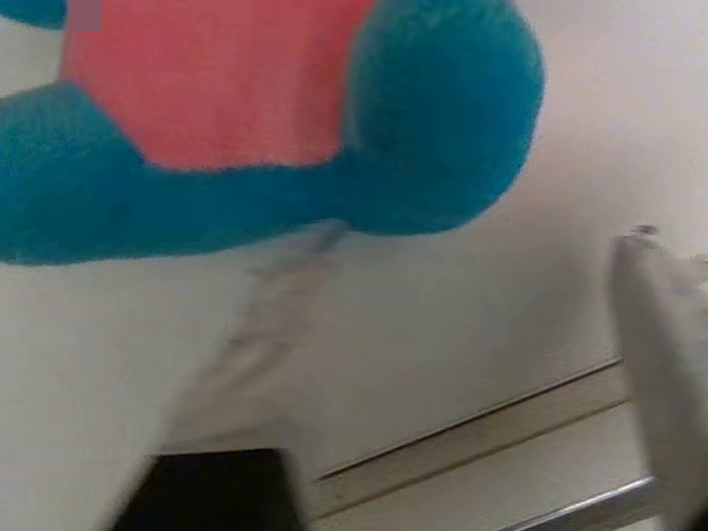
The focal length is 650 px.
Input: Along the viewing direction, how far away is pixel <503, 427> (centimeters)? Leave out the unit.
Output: 15.3
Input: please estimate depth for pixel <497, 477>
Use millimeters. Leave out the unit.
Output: 153
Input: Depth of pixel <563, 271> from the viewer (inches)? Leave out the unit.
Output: 5.9
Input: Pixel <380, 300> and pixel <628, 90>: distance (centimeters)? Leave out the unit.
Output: 8.0
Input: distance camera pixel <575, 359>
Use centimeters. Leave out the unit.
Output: 14.9
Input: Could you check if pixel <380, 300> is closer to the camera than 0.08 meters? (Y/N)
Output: N
